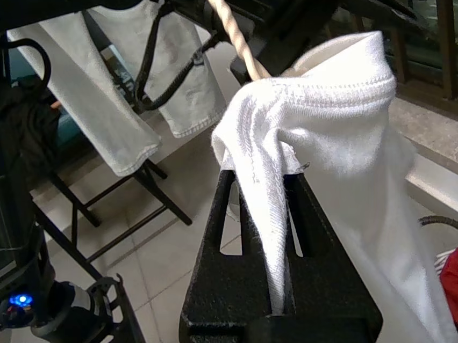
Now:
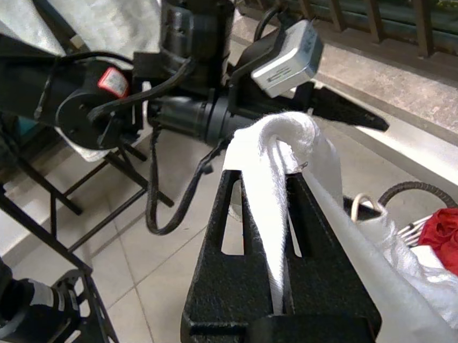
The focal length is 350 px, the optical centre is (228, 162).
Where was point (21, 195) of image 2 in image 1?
[44, 203]
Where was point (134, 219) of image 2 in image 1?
[151, 235]
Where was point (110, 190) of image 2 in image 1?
[129, 205]
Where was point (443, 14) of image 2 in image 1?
out of view
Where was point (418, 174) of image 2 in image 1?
[438, 211]
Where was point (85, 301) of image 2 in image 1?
[118, 308]
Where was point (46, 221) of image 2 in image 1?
[67, 229]
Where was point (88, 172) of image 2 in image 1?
[111, 185]
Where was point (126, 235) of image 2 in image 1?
[142, 250]
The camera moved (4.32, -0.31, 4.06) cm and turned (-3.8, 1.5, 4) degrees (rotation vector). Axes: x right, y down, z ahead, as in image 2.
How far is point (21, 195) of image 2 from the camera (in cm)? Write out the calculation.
Same point in image 1: (44, 203)
Lens distortion: small
Without the rotation = (44, 203) rotated by (3.8, -1.5, -4) degrees = (36, 193)
Shift in x = 36 − 21 = 15 px
Pixels from centre = 36 − 228 = -192 px
Depth = (focal length × move right − pixels from centre × move ahead) / shift = (350 × 4.32 − (-192) × 4.06) / 15 = (1512 − (-779.52)) / 15 = 2291.52 / 15 = 152.8 cm
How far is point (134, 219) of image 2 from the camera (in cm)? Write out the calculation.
Same point in image 1: (151, 235)
Lens distortion: small
Without the rotation = (151, 235) rotated by (3.8, -1.5, -4) degrees = (147, 217)
Shift in x = 147 − 134 = 13 px
Pixels from centre = 147 − 228 = -81 px
Depth = (focal length × move right − pixels from centre × move ahead) / shift = (350 × 4.32 − (-81) × 4.06) / 13 = (1512 − (-328.86)) / 13 = 1840.86 / 13 = 141.6 cm
